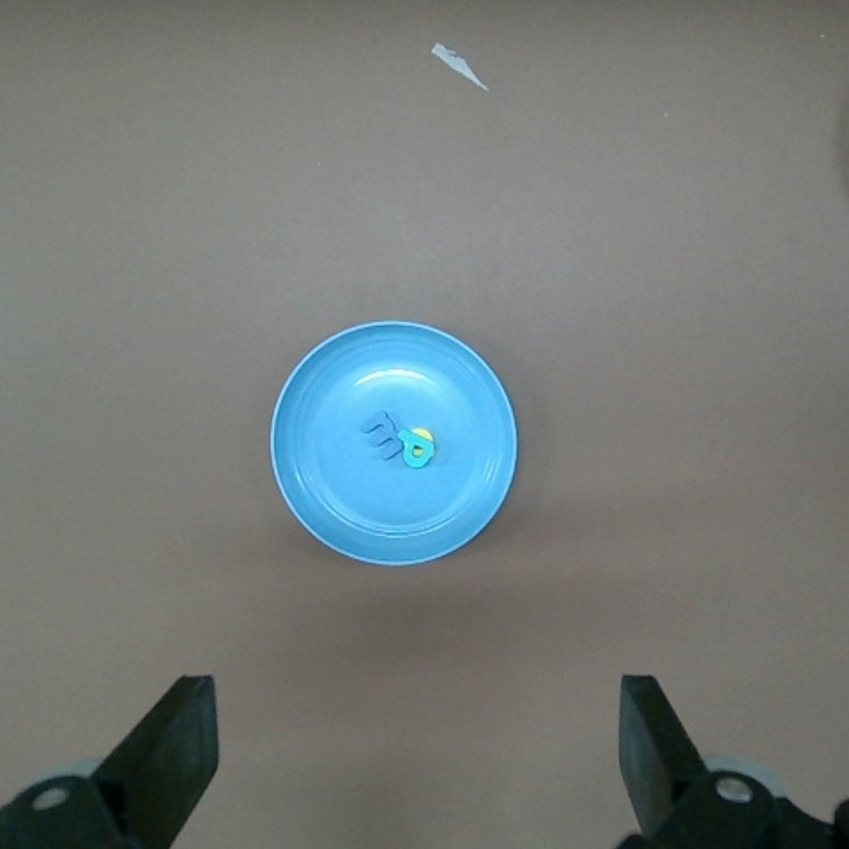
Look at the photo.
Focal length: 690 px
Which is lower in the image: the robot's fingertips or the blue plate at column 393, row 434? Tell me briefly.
The robot's fingertips are lower in the image.
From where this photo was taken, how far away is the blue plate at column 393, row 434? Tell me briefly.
Approximately 566 mm.
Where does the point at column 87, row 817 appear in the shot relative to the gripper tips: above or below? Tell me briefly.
The point at column 87, row 817 appears below the gripper tips in the shot.
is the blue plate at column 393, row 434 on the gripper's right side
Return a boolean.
false
